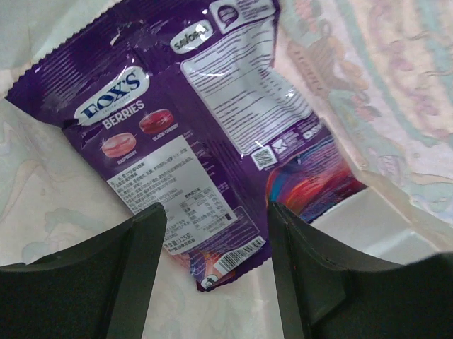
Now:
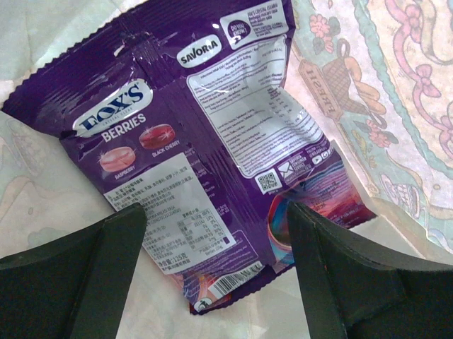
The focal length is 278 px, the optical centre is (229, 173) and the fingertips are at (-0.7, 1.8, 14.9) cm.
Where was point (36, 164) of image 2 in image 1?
[44, 149]
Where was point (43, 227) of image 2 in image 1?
[57, 207]
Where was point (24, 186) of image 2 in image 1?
[34, 169]
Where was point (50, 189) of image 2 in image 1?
[60, 173]
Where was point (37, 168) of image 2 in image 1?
[46, 153]
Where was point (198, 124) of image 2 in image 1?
[195, 107]
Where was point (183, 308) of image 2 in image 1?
[192, 282]
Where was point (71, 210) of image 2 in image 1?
[81, 192]
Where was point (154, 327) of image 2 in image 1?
[167, 298]
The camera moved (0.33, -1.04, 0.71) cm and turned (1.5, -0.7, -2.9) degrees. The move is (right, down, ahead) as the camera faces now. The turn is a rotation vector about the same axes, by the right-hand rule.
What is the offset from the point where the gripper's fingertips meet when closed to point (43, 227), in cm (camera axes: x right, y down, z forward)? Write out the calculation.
In image 1: (57, 207)
Lens distortion: small
Corrected for the turn = (57, 207) rotated by (-1.5, 0.7, 2.9) degrees = (59, 205)
Parallax in y = 205 - 227 = -22 px
Pixels from centre = 205 - 173 = 32 px
Depth = (focal length * move down - pixels from centre * move ahead) / parallax = (278 * (-1.04) - 32 * 0.71) / (-22) = (-289.12 - 22.72) / (-22) = -311.84 / (-22) = 14.2 cm
Right of the camera = (x - centre x) * depth / focal length = (43 - 229) * 14.2 / 278 = -9.5 cm
Down from the camera = (y - centre y) * depth / focal length = (227 - 173) * 14.2 / 278 = 2.8 cm
From the fingertips = (right, down, depth) - fingertips = (-9.5, 2.8, 14.2) - (-0.7, 1.8, 14.9) = (-8.8, 1.0, -0.7) cm
Would closing now pinch that exact spot? no
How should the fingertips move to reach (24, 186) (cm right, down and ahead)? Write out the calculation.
In image 1: (34, 169)
Lens distortion: small, but the shift is too small to rely on once the turn is undone
Estimated depth ≈ 13.1 cm
Right of the camera = (x - centre x) * depth / focal length = (24 - 229) * 13.1 / 278 = -9.7 cm
Down from the camera = (y - centre y) * depth / focal length = (186 - 173) * 13.1 / 278 = 0.6 cm
From the fingertips = (right, down, depth) - fingertips = (-9.7, 0.6, 13.1) - (-0.7, 1.8, 14.9) = (-9.0, -1.2, -1.8) cm
Would closing now pinch that exact spot? no
